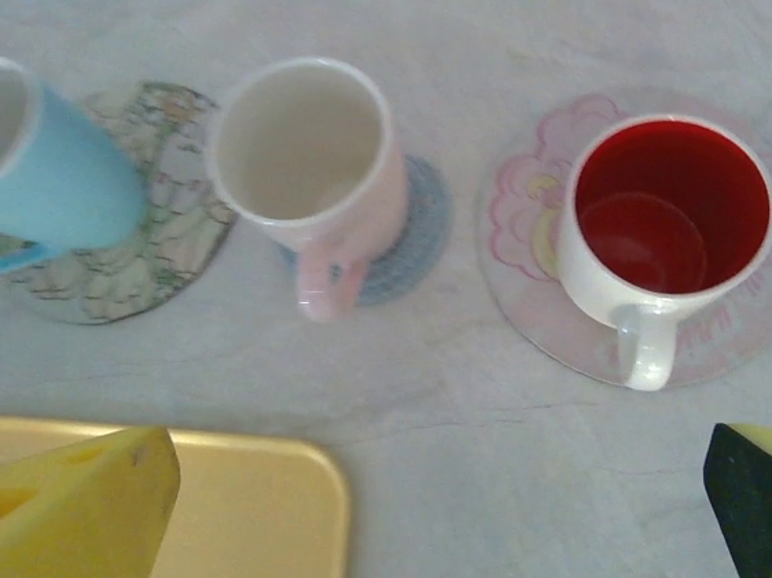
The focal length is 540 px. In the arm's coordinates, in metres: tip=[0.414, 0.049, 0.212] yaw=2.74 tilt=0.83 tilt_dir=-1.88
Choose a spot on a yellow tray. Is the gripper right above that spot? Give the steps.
Yellow tray: at (264, 503)
Going straight down, the gripper lands at: (480, 454)
Offset right in the image: about -0.115 m
Offset up in the image: about -0.023 m
Image right, in the arm's axes = (cos(yaw), sin(yaw)) = (cos(2.74), sin(2.74)) = (-0.920, 0.391)
Image up, in the arm's axes = (-sin(yaw), cos(yaw)) = (-0.391, -0.920)
Move = offset right * image right + offset up * image up = -0.115 * (-0.920, 0.391) + (-0.023) * (-0.391, -0.920) = (0.115, -0.024) m
Target = tip + move = (0.414, 0.049) + (0.115, -0.024) = (0.529, 0.025) m
Length of the move = sqrt(0.115^2 + (-0.024)^2) = 0.117 m
Lined up (within 0.02 m)? 0.117 >= 0.02, so no
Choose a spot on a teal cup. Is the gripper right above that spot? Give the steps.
Teal cup: at (72, 190)
Going straight down, the gripper lands at: (480, 454)
Offset right in the image: about -0.211 m
Offset up in the image: about 0.134 m
Image right, in the arm's axes = (cos(yaw), sin(yaw)) = (cos(2.74), sin(2.74)) = (-0.920, 0.391)
Image up, in the arm's axes = (-sin(yaw), cos(yaw)) = (-0.391, -0.920)
Move = offset right * image right + offset up * image up = -0.211 * (-0.920, 0.391) + 0.134 * (-0.391, -0.920) = (0.142, -0.206) m
Target = tip + move = (0.414, 0.049) + (0.142, -0.206) = (0.556, -0.157) m
Length of the move = sqrt(0.142^2 + (-0.206)^2) = 0.250 m
Lined up (within 0.02 m)? 0.250 >= 0.02, so no
